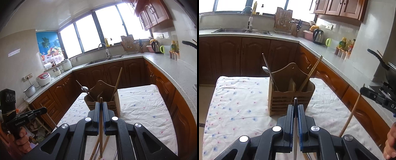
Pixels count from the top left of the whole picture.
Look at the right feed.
Between the cloth-covered bench at 238,101 and the surface at 256,61, the one more in the foreground is the cloth-covered bench at 238,101.
The range from the camera to the surface at 282,53 is 1156 mm.
Between the cloth-covered bench at 238,101 and the surface at 232,48, the distance is 906 mm.
